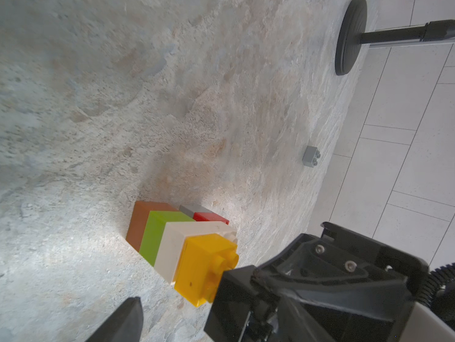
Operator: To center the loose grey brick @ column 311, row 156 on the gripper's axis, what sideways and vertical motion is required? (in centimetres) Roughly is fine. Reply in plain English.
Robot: The in-plane displacement from the gripper axis to the loose grey brick @ column 311, row 156 amounts to 20 centimetres to the right and 4 centimetres down.
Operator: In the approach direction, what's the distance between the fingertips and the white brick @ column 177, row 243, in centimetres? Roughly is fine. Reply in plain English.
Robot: Close to 3 centimetres.
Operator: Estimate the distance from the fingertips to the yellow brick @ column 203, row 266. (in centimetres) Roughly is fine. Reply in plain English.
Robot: Close to 2 centimetres.
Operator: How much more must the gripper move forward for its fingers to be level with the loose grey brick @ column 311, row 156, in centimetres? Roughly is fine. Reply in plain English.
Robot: 33 centimetres from the fingertips.
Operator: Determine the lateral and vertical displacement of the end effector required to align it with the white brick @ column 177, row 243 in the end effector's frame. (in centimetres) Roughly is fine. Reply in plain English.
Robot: Needs 2 centimetres to the left and 1 centimetre up to point at the white brick @ column 177, row 243.
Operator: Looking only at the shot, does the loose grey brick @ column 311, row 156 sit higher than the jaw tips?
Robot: Yes.
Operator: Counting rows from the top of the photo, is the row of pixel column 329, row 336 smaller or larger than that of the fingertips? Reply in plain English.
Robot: The row number is larger for pixel column 329, row 336.
